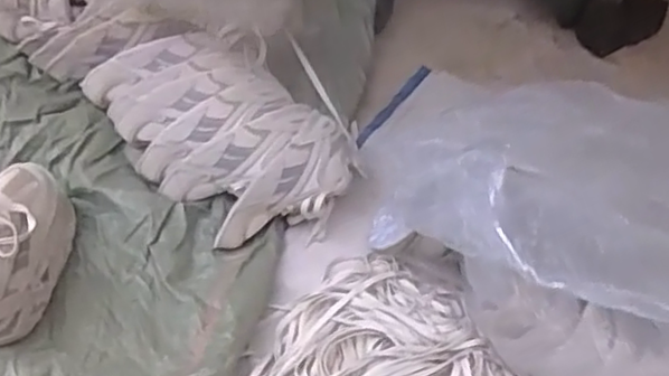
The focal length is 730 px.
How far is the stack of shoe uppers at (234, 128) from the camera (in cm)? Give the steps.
Endpoints: (137, 45), (320, 218)
Physical span ~ 31.5 cm
Apparent span = sqrt((320 - 137)**2 + (218 - 45)**2) = 252 px
Distance = focal length * physical span / apparent span = 730 * 31.5 / 252 = 91.2 cm
